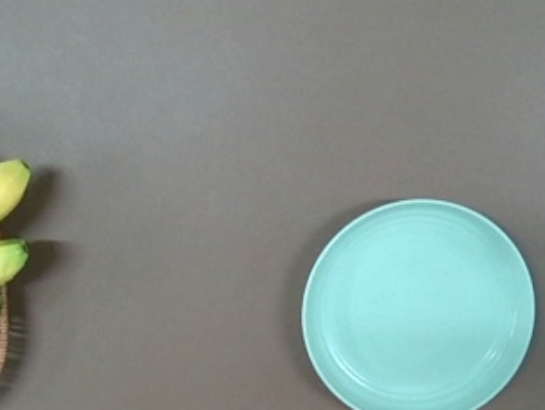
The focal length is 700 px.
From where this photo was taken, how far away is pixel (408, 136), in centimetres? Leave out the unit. 59.6
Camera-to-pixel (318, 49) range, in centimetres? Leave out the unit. 59.3
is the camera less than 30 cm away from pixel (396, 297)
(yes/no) no
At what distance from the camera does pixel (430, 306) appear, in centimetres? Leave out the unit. 60.2
